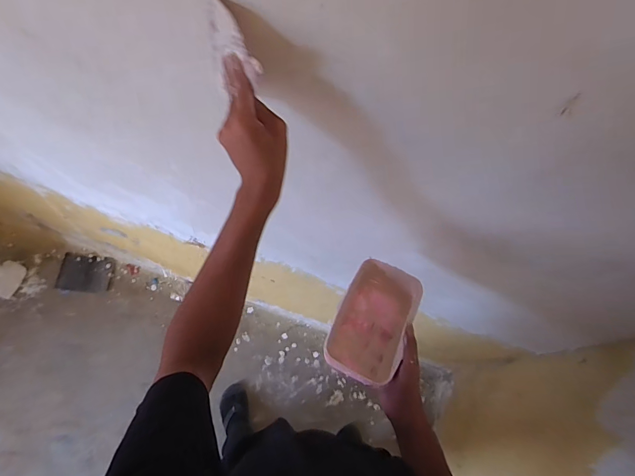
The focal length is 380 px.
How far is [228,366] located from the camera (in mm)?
1517

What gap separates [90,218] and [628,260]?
5.032 feet

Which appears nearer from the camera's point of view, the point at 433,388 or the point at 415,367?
the point at 415,367

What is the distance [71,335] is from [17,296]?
296 millimetres

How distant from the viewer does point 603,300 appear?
87.4 centimetres

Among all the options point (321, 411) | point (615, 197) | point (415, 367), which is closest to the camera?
point (415, 367)

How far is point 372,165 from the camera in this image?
22.80 inches

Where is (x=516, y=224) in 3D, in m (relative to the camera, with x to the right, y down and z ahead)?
(0.311, -0.022, 0.639)

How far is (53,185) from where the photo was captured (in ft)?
3.546

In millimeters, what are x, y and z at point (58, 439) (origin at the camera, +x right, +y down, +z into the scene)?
(-1050, 819, 1459)

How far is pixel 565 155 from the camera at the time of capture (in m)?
0.539

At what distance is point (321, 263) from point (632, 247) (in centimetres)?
61.7

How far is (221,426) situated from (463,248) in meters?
1.136

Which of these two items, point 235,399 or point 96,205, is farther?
point 235,399

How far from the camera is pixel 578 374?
1.063 metres

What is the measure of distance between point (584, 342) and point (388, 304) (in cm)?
57.8

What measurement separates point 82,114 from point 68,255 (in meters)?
1.122

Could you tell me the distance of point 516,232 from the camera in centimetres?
65.1

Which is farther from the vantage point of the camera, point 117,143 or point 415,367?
point 117,143

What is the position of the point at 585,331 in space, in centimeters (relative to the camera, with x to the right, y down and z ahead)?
(61.3, 21.7, 94.9)

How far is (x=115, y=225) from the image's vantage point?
4.346 feet

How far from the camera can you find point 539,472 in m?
1.026

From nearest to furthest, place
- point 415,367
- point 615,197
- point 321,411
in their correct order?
point 415,367
point 615,197
point 321,411
